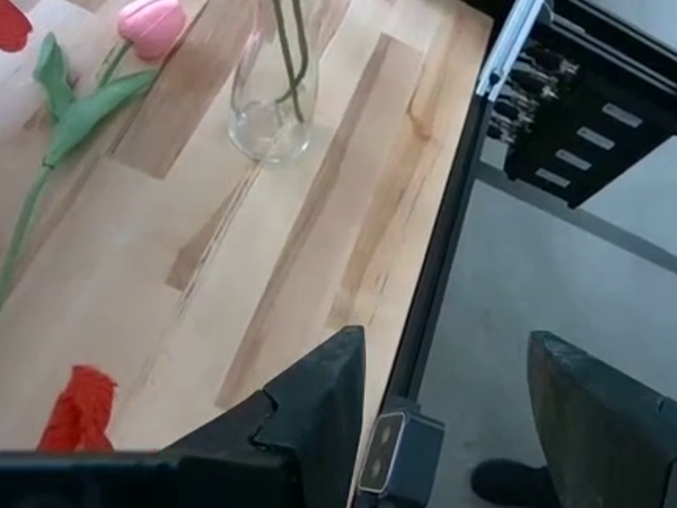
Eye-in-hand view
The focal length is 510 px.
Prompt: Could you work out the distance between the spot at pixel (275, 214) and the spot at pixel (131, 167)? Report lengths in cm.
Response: 9.5 centimetres

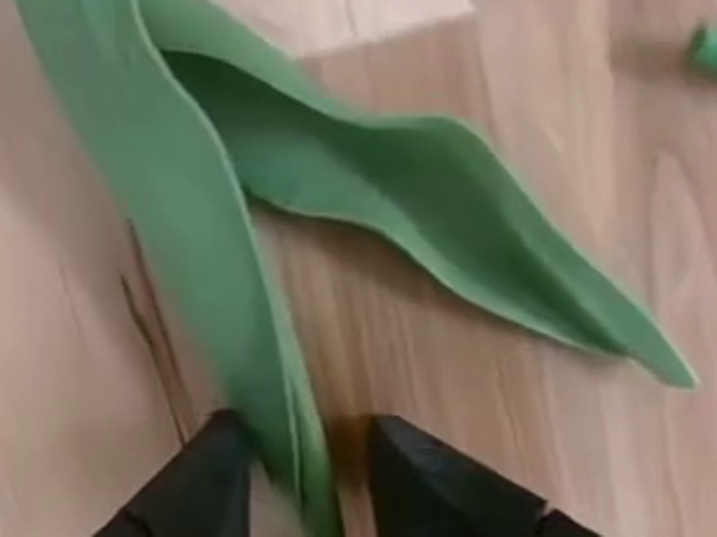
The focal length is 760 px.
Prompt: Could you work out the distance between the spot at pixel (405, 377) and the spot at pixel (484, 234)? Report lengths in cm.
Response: 1.9 centimetres

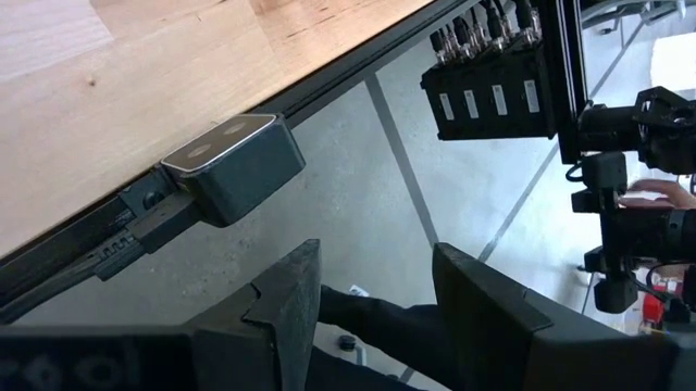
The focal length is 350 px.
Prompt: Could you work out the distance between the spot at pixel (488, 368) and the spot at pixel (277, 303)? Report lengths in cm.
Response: 4.6 centimetres

